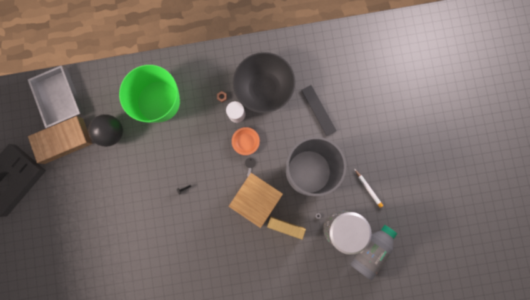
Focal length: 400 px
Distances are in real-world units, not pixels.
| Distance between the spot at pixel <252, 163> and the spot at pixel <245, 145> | 4.1 centimeters |
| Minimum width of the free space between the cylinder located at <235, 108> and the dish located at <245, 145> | 1.6 centimeters |
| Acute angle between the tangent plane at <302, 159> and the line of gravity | 90 deg |
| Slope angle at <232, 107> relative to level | 0 deg |
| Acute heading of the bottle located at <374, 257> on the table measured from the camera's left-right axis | 54 deg |
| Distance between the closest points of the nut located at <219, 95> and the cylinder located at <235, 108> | 2.1 centimeters |
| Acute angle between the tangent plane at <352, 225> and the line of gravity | 90 deg |
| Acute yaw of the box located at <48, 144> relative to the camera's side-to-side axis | 23 deg |
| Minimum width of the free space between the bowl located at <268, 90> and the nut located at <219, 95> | 3.0 centimeters |
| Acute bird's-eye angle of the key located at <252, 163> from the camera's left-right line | 79 deg |
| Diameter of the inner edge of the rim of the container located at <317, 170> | 9.3 centimeters |
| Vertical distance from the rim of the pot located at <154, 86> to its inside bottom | 7.2 centimeters |
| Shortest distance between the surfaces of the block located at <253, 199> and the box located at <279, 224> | 0.5 centimeters |
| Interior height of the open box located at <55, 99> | 2.1 centimeters |
